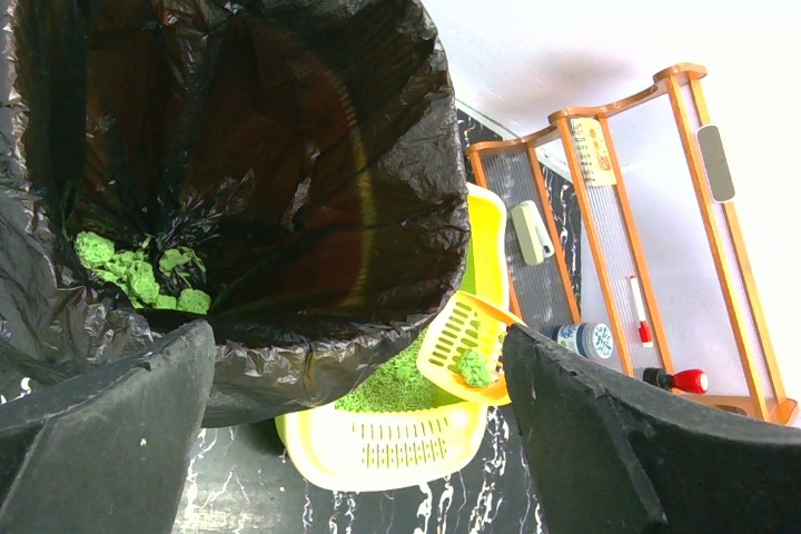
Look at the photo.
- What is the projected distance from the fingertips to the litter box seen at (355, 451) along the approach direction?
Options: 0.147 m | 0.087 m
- 0.087 m
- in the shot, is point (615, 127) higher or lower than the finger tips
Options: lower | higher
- higher
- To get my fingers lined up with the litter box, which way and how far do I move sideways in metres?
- 0.007 m left
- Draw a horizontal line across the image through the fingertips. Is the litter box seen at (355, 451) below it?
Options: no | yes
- yes
